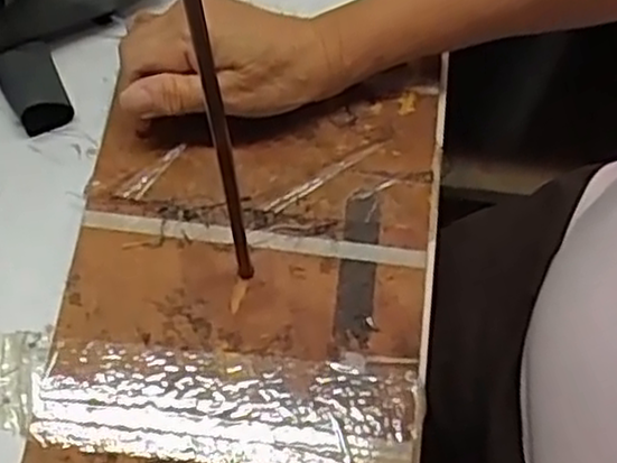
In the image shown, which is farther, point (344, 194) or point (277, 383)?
point (344, 194)

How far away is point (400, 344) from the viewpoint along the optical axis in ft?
1.303

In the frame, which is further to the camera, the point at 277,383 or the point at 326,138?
the point at 326,138

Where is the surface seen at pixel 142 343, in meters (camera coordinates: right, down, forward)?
(-0.081, 0.055, 0.392)

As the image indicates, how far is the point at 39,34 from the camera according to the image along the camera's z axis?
456mm

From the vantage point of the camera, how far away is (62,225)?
43.4cm

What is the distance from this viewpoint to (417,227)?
1.393 feet

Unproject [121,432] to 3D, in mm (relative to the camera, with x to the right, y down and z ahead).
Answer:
(-87, 93, 371)

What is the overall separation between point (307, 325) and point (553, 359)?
11.9 cm

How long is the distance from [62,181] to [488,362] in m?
0.252

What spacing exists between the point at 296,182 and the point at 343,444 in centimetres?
14.0

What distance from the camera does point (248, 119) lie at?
0.431 m

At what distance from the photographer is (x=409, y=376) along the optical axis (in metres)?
0.390

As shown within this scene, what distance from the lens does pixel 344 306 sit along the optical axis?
40.5cm

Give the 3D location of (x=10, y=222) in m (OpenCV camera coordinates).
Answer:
(-0.161, -0.005, 0.435)

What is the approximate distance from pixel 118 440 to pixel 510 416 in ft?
0.666

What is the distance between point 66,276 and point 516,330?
24.2 centimetres

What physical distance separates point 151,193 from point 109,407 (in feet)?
0.382

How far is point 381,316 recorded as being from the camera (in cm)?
40.3

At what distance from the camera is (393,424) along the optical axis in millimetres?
380

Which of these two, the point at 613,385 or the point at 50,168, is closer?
the point at 613,385
